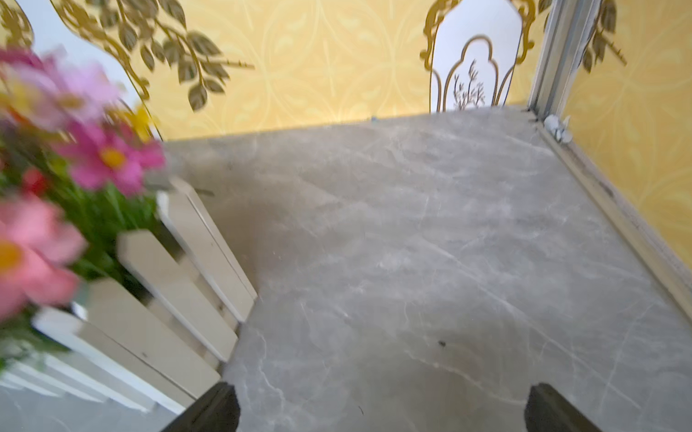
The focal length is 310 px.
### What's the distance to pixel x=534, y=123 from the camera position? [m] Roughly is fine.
0.40 m

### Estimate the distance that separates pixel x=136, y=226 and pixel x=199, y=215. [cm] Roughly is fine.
3 cm

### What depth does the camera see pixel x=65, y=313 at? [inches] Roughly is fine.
6 in

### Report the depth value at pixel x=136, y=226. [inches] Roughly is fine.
7 in

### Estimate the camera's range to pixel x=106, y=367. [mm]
166 mm

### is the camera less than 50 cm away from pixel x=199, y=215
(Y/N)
Y

